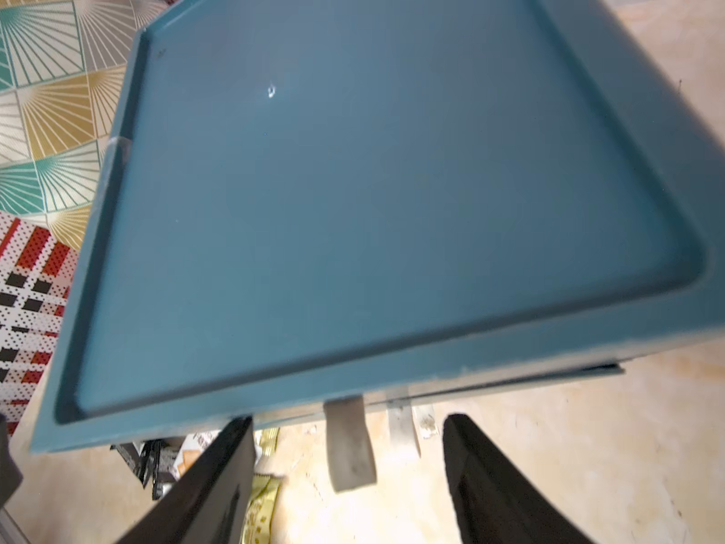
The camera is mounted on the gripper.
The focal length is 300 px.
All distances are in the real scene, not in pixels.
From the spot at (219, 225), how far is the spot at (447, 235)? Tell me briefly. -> I'd say 7.2 centimeters.
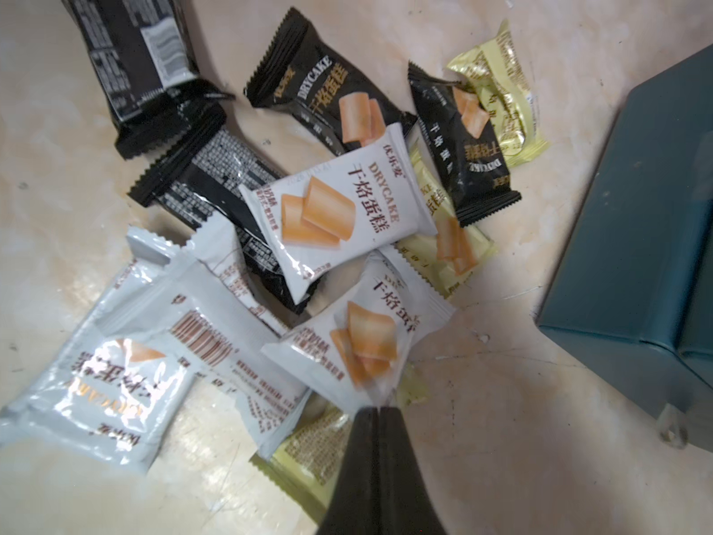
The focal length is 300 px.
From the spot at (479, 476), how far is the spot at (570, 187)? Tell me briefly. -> I'd say 19.9 centimeters.
